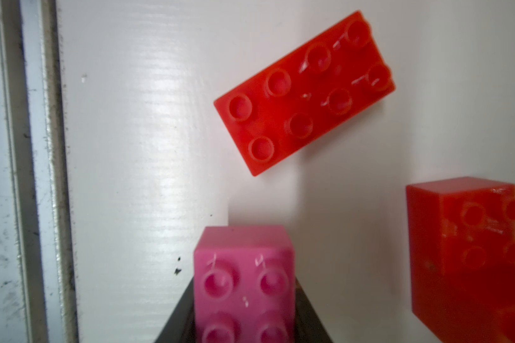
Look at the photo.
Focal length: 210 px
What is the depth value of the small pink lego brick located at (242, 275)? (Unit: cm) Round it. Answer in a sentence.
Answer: The small pink lego brick located at (242, 275) is at a depth of 7 cm.
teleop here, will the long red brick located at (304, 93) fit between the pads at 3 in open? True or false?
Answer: true
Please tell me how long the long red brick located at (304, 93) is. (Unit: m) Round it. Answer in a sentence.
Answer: The physical length of the long red brick located at (304, 93) comes to roughly 0.06 m.
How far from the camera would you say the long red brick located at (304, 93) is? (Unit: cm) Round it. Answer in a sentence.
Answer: The long red brick located at (304, 93) has a depth from the camera of 8 cm.
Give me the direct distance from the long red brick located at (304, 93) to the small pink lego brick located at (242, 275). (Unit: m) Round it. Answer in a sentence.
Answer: The real-world distance between the long red brick located at (304, 93) and the small pink lego brick located at (242, 275) is approximately 0.06 m.
